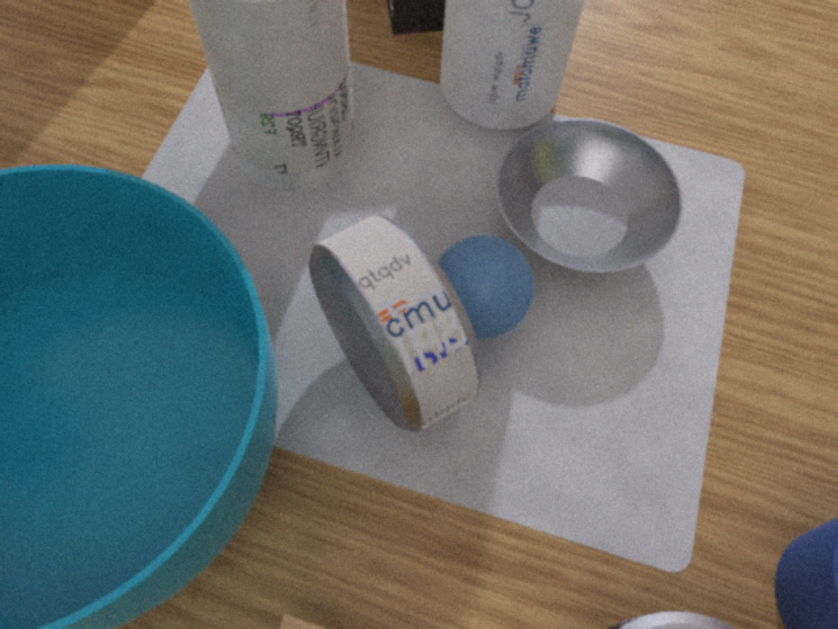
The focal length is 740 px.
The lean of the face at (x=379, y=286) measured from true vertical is 86 deg.
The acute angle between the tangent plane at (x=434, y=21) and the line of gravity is 0 deg.
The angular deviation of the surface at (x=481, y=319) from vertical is 25 deg.
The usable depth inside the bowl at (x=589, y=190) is 0.02 m.
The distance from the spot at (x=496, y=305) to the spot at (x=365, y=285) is 0.07 m.
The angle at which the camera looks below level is 64 deg.
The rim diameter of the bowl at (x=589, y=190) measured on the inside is 0.09 m.
